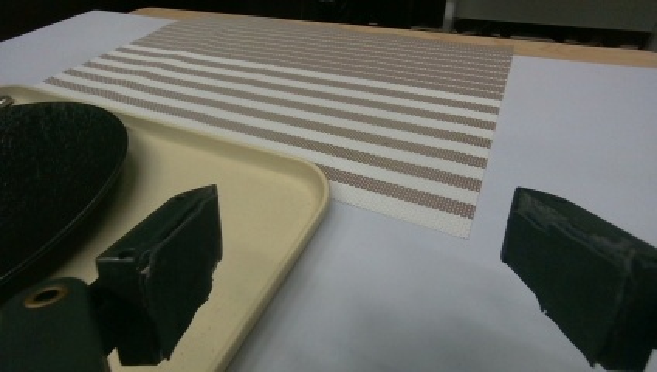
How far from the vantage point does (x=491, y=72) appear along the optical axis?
306 mm

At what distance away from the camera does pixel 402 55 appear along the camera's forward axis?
0.349 meters

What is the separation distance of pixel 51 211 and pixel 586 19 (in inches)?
71.02

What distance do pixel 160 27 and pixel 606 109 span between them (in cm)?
53.1

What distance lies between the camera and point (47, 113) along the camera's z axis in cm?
26.0

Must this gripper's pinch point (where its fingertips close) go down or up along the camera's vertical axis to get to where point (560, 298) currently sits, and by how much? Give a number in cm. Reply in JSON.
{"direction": "down", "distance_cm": 1.7}

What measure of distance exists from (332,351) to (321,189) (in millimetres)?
87

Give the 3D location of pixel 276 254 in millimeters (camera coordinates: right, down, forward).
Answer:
(-26, 36, 174)

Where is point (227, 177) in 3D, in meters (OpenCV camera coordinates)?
(-0.066, -0.005, 0.220)

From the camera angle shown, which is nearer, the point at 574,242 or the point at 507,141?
the point at 574,242

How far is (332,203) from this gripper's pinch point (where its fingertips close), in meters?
0.088

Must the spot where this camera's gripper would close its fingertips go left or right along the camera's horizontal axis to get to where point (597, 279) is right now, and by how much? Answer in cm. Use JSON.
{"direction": "right", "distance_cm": 4.0}

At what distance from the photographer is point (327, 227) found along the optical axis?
0.615 feet

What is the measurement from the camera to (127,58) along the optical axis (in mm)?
397

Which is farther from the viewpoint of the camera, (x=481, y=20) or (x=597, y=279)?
(x=481, y=20)

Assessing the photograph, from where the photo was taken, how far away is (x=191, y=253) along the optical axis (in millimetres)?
76

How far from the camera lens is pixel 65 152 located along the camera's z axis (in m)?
0.230

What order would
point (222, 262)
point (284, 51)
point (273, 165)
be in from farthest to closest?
1. point (284, 51)
2. point (273, 165)
3. point (222, 262)

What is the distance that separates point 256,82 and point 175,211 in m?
0.269

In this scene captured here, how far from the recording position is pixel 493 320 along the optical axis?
0.143m

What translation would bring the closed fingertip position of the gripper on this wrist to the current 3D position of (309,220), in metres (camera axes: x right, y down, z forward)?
(-0.019, 0.012, 0.066)

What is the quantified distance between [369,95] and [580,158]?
0.159 meters

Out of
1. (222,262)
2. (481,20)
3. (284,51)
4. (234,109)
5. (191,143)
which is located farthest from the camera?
(481,20)

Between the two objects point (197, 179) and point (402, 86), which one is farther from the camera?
point (402, 86)

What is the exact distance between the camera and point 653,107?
0.805 feet

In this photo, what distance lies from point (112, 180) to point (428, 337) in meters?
0.192

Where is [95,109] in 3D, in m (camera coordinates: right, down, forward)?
(-0.176, -0.058, 0.253)
